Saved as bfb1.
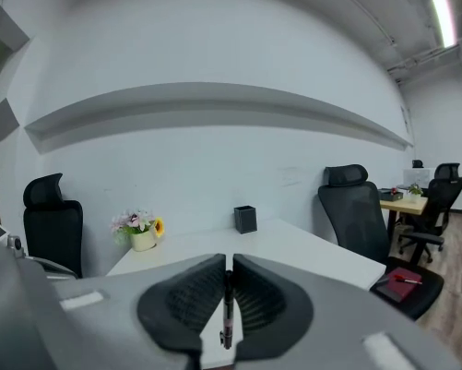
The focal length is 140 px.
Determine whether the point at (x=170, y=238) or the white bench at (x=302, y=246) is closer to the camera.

the white bench at (x=302, y=246)

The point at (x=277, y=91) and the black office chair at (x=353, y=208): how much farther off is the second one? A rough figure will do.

approx. 0.10m

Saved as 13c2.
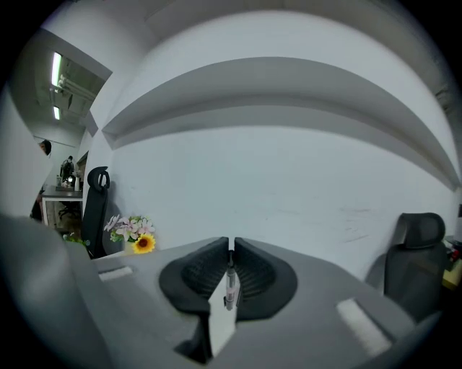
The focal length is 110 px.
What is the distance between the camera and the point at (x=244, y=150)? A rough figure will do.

approx. 0.35m

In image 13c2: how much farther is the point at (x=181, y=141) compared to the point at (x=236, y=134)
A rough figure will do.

approx. 0.06m

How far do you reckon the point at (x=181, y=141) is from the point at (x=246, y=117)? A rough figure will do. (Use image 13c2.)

approx. 0.28m

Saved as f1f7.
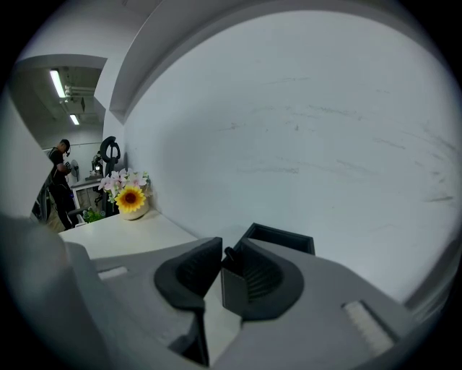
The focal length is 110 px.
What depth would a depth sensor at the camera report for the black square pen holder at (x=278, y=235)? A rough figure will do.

approx. 0.13m

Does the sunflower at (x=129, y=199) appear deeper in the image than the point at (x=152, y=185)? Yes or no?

no

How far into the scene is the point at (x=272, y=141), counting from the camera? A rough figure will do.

approx. 0.15m

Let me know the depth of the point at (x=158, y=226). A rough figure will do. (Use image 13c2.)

approx. 0.43m

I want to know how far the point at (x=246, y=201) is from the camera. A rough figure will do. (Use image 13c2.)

approx. 0.34m

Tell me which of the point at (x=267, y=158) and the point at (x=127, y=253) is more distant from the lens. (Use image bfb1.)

the point at (x=267, y=158)

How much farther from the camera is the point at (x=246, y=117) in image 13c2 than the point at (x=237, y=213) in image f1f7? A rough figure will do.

0.16m

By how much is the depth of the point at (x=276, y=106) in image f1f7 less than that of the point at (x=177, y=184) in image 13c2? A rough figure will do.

0.28m

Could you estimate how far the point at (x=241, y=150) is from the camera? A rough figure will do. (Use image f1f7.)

approx. 0.17m

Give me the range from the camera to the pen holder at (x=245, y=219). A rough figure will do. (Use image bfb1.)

approx. 0.65m

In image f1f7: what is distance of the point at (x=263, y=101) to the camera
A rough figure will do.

approx. 0.14m

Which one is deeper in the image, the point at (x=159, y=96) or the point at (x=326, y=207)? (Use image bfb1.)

the point at (x=326, y=207)

